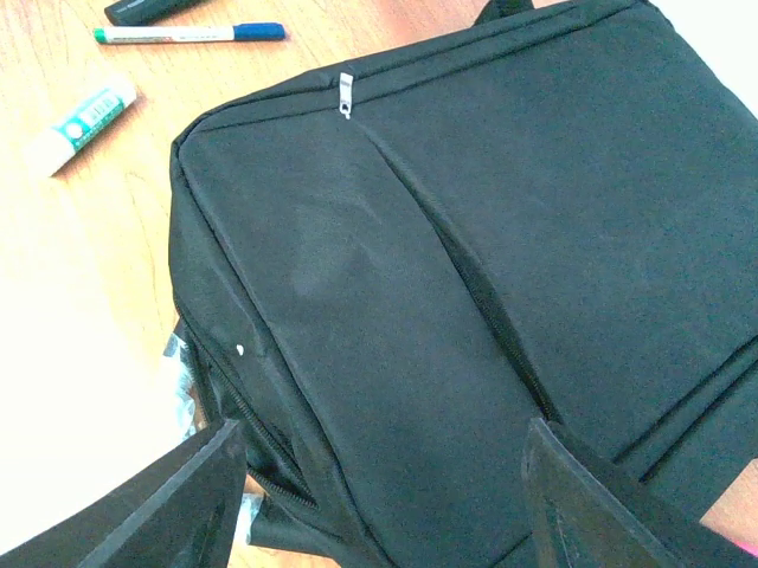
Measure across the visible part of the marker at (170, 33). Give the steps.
Real size ~ 14.1 cm
Endpoints: (94, 36), (284, 31)
Apparent size = sqrt((284 - 94)**2 + (36 - 31)**2) = 190 px
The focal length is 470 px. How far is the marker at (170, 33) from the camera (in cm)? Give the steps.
Depth = focal length * real size / apparent size = 470 * 14.1 / 190 = 34.9 cm
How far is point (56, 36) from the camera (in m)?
0.339
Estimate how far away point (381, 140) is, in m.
0.279
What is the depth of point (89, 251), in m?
0.276
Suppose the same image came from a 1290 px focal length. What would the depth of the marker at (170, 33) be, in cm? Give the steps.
Depth = focal length * real size / apparent size = 1290 * 14.1 / 190 = 95.7 cm
